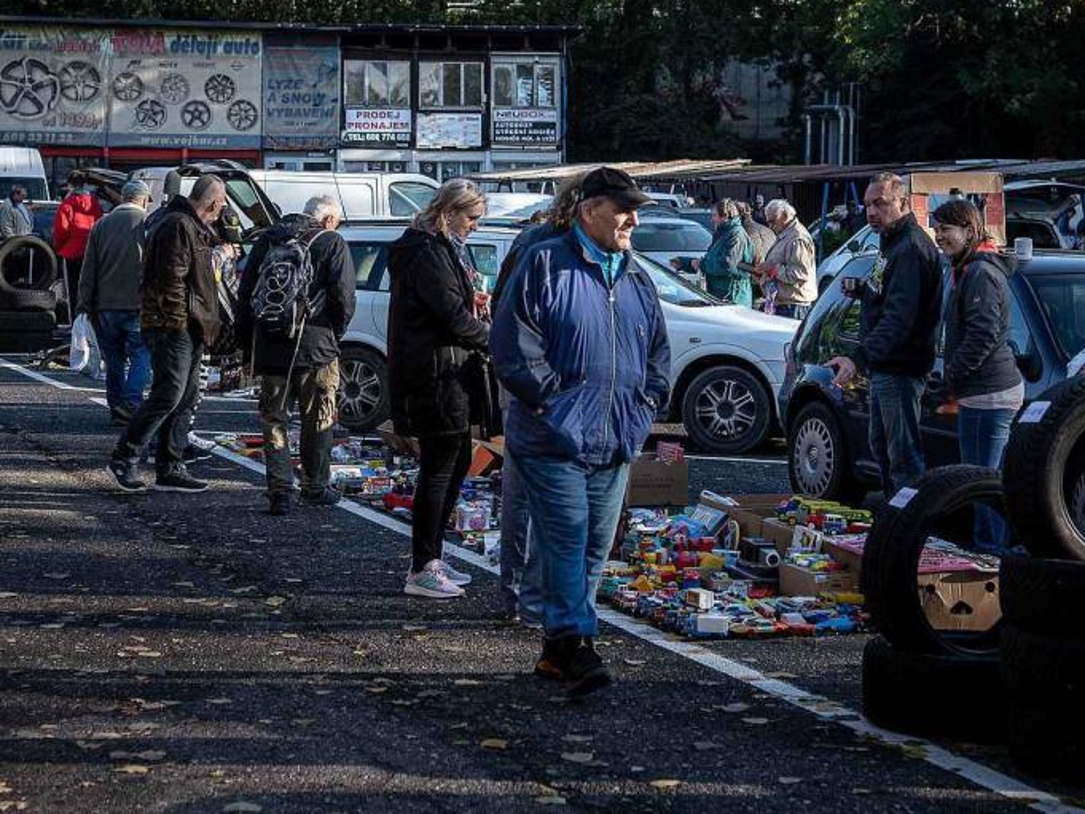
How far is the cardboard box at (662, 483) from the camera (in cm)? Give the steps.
Opposite edges: (628, 480), (690, 480)
True size: about 34.1 cm
Size in the image = 690 - 628 = 62 px
Focal length: about 1960 px
Distance from the camera = focal length * true size / size in the image = 1960 * 34.1 / 62 = 1078.0 cm
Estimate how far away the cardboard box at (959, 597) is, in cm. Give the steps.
Opposite edges: (920, 601), (999, 601)
True size: about 28.8 cm
Size in the image = 999 - 920 = 79 px
Distance from the camera = focal length * true size / size in the image = 1960 * 28.8 / 79 = 714.5 cm
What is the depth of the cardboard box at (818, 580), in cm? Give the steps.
Opposite edges: (778, 580), (858, 580)
True size: about 35.0 cm
Size in the image = 858 - 778 = 80 px
Distance from the camera = focal length * true size / size in the image = 1960 * 35.0 / 80 = 857.5 cm
